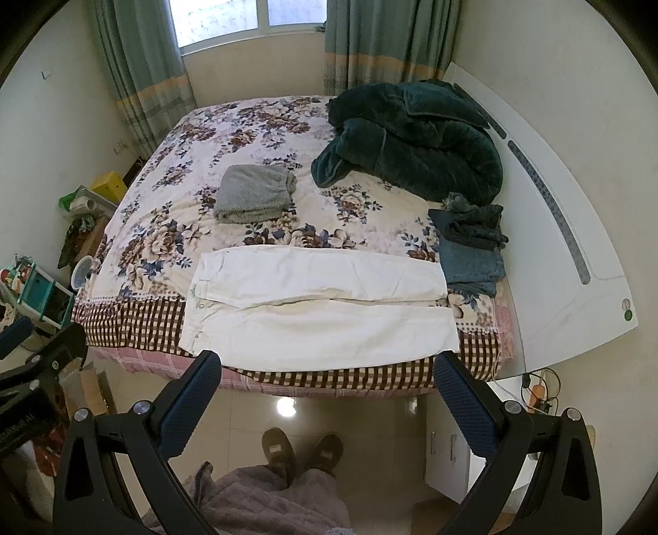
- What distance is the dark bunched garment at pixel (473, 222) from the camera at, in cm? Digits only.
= 84.1
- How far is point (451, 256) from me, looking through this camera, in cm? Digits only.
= 82.7
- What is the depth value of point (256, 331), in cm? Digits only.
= 70.5
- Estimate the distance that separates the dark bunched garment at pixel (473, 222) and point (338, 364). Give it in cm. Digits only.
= 71.8
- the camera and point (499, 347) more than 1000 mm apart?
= No
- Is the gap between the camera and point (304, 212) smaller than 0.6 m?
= No
